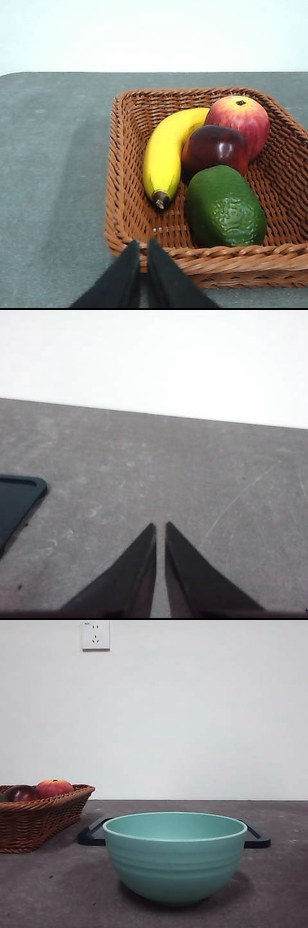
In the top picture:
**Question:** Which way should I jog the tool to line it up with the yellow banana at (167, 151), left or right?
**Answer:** right

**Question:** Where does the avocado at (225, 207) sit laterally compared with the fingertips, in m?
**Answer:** right 0.058 metres

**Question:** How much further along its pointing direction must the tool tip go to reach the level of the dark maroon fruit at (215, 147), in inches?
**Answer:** 7.3 inches

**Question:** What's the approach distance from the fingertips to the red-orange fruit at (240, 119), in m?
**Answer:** 0.228 metres

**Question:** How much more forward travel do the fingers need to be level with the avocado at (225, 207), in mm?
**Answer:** 107 millimetres

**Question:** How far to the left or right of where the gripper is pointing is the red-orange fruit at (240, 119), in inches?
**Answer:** right 3.8 inches

